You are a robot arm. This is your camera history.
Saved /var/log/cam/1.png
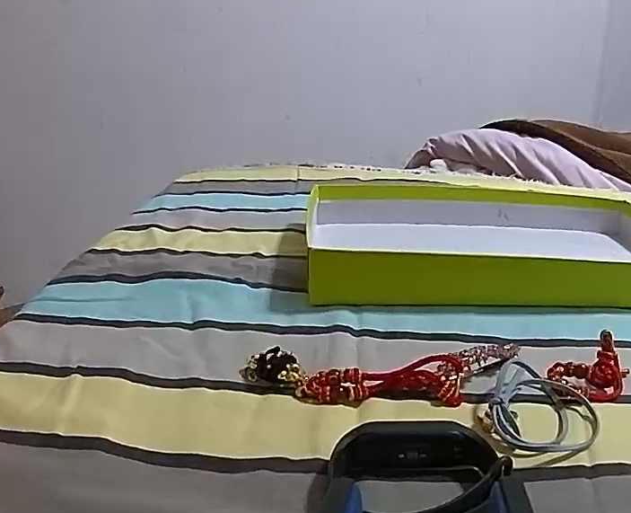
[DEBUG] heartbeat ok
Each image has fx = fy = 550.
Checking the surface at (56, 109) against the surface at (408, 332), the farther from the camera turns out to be the surface at (56, 109).
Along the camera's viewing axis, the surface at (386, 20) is 146 cm out.
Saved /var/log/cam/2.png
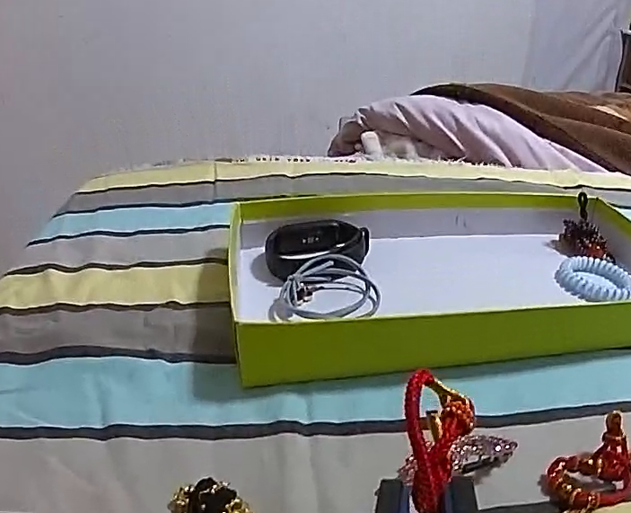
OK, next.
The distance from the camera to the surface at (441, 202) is 39 cm.
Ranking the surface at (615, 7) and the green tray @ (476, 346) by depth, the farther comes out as the surface at (615, 7).
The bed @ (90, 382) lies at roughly 25 cm from the camera.
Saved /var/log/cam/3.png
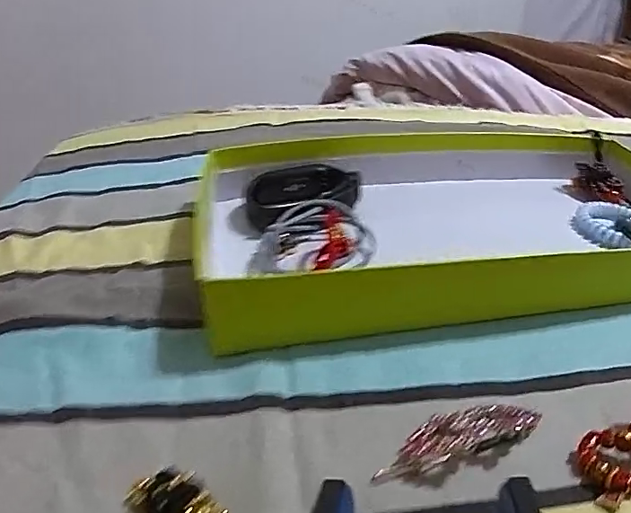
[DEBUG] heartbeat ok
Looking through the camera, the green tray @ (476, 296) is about 22 cm away.
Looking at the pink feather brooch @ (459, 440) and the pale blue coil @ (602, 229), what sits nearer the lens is the pink feather brooch.
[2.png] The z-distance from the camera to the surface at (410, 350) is 25 cm.
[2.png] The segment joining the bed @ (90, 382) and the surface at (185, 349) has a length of 5 cm.
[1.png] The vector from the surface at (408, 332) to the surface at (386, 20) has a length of 137 cm.
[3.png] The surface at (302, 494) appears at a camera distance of 16 cm.
